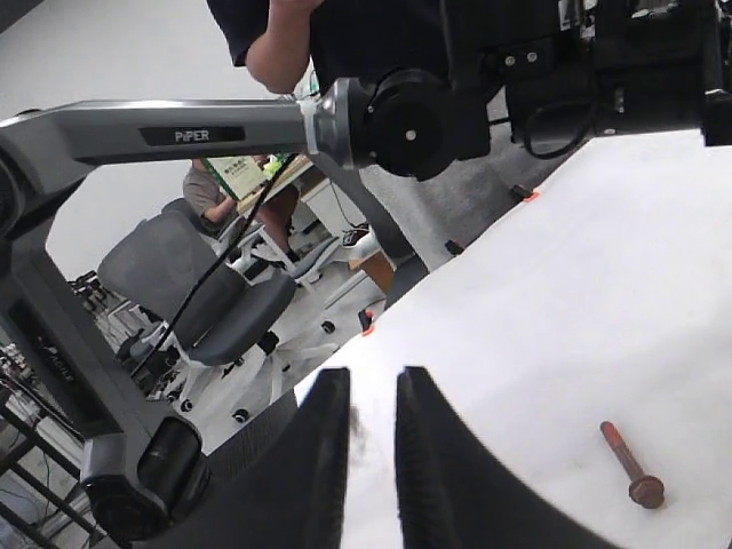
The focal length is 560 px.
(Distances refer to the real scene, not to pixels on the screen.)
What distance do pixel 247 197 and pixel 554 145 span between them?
9.395 feet

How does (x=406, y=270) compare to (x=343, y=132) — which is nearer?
(x=343, y=132)

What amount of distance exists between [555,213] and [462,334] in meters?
0.21

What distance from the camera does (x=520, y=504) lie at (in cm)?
7.3

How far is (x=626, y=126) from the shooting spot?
0.953 feet

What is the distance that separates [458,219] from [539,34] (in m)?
0.62

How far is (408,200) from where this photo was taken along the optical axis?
3.020 ft

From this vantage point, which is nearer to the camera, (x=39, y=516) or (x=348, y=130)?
(x=348, y=130)

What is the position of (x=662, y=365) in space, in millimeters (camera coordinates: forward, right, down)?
(408, 210, 84)

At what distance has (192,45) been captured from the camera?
3485 millimetres

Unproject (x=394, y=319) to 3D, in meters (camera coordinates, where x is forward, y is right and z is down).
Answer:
(0.739, 0.029, 0.093)

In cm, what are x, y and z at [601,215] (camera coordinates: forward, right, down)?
(62.3, 25.3, -3.7)

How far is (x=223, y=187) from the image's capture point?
326.3 cm

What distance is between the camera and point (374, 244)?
1681 millimetres

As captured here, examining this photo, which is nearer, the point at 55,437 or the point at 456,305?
the point at 456,305

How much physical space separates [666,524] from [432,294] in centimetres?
42.9

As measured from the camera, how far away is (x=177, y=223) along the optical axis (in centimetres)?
272.8

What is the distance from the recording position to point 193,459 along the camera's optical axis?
1.659 feet

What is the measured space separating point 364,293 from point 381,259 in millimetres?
552

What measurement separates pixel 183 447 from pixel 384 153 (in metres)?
0.33

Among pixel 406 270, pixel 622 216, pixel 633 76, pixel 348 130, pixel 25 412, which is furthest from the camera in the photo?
pixel 25 412

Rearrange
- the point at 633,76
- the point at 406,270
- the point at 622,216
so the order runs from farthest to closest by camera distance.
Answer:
the point at 406,270 > the point at 622,216 > the point at 633,76

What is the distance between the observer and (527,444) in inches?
16.88
